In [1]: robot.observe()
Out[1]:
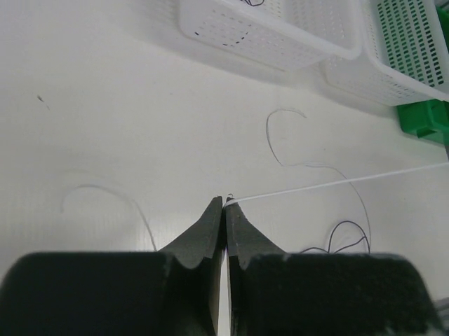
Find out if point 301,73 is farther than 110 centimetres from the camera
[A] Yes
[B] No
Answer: B
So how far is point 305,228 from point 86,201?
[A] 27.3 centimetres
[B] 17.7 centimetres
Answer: A
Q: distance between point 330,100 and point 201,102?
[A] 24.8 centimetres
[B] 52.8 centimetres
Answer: A
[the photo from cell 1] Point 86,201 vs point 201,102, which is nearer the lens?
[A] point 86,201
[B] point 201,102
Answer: A
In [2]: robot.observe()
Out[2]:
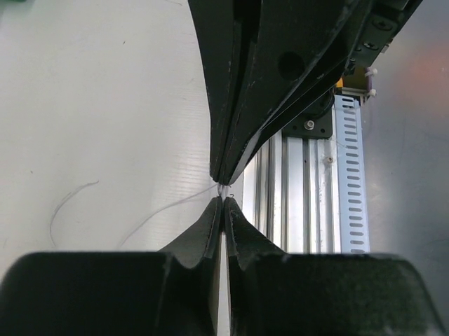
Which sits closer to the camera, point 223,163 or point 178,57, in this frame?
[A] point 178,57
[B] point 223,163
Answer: B
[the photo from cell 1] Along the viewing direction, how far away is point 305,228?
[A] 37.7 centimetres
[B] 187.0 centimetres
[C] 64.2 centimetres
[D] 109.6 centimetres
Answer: A
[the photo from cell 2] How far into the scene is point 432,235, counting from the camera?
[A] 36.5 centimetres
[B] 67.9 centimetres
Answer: A
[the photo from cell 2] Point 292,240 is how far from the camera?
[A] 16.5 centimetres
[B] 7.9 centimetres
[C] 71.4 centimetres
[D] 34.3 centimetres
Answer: D
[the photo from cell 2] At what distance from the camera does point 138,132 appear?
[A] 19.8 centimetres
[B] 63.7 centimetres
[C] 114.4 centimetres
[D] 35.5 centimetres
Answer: D
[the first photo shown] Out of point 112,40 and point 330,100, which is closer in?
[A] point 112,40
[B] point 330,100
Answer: A
